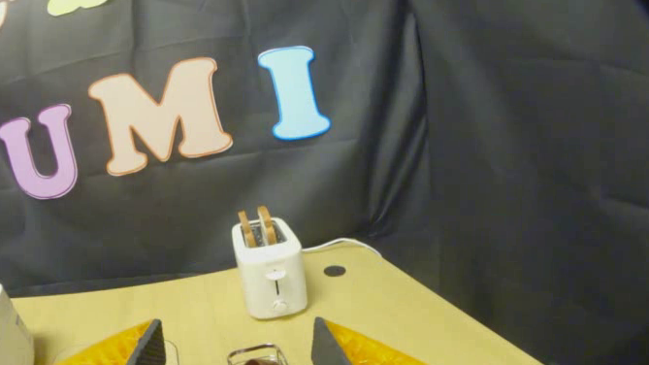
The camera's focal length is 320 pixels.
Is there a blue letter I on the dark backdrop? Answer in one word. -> Yes
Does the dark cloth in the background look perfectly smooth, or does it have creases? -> The dark cloth has visible creases and folds in it.
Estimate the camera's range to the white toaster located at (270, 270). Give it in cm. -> roughly 54.8 centimetres
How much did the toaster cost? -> I can't tell the toaster's price from this photo.
